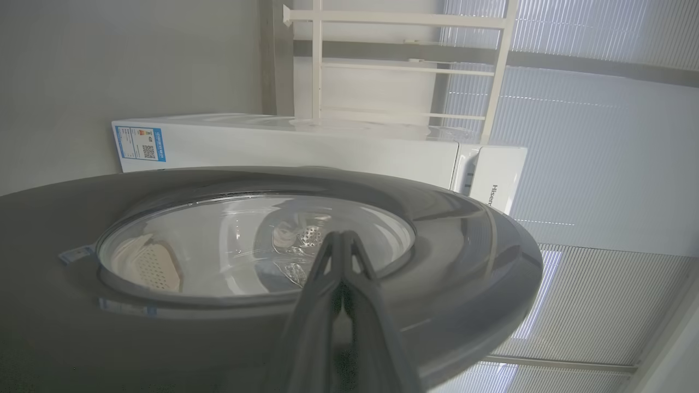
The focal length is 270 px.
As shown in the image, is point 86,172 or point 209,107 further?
point 209,107

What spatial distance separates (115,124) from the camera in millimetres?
507

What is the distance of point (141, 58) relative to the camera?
21.39 inches

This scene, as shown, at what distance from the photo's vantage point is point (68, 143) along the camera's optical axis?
0.429m

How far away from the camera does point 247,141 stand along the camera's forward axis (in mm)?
491

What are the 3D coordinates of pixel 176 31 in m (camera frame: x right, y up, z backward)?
(-0.411, 0.383, -0.624)

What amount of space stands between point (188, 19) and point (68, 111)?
1.253ft

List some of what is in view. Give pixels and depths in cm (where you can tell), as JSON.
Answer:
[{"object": "blue label", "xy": [140, 143], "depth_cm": 53.4}, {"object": "white rack", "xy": [316, 60]}]

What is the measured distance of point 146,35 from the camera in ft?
1.792

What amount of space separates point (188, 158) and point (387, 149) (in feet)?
1.276

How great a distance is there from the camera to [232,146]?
1.635 ft

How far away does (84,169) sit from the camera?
0.460 meters

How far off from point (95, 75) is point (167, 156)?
18.3cm

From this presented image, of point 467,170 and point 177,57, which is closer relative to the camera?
point 467,170

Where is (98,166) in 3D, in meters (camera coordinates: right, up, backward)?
(-0.467, 0.045, -0.484)

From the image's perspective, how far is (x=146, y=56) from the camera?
0.553 metres

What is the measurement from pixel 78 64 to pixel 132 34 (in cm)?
13.8
